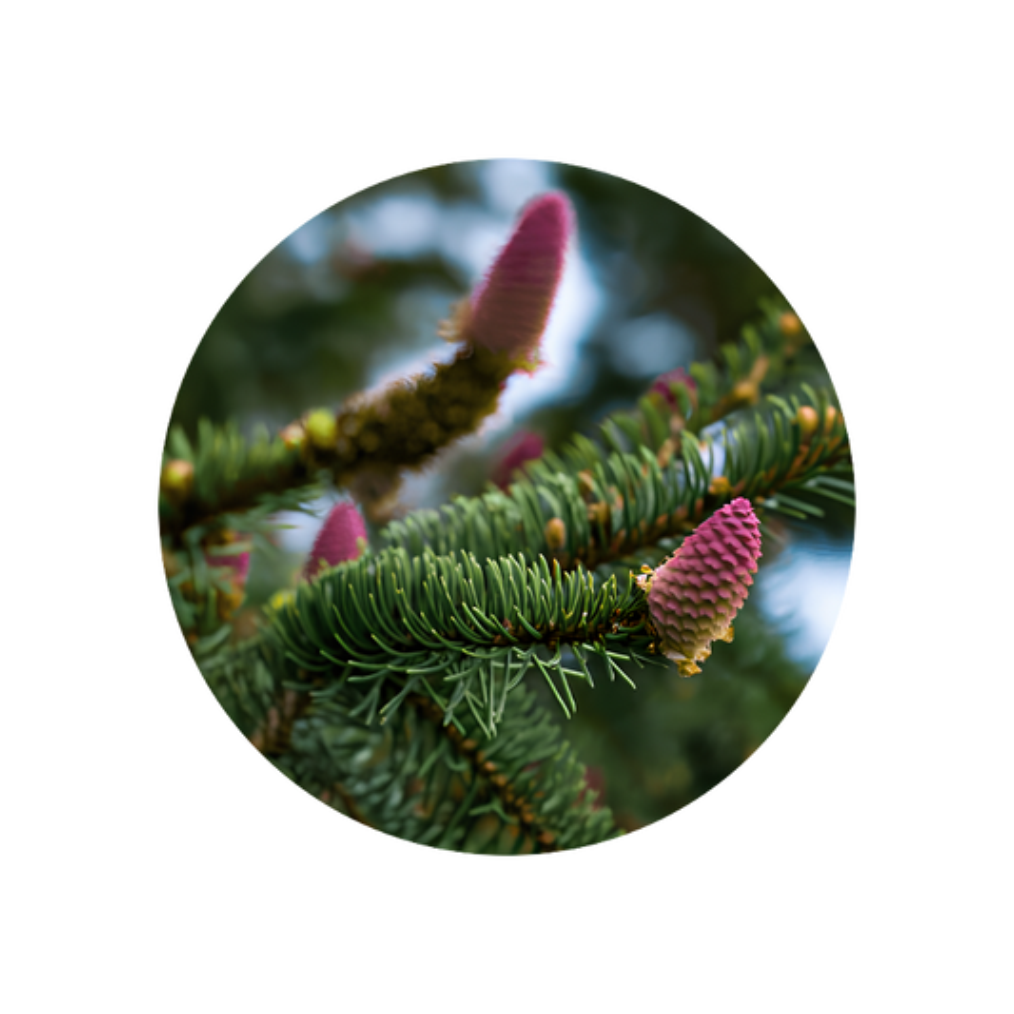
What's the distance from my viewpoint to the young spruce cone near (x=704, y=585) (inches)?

~12.2 in.

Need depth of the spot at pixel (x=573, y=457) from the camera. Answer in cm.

~38.0 cm.

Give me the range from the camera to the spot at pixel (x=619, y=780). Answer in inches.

~16.4 in.

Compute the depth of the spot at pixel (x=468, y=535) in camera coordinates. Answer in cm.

~35.6 cm.

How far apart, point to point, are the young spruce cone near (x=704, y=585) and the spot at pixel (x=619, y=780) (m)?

~0.128 m.

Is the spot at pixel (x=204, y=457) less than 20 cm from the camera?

No.

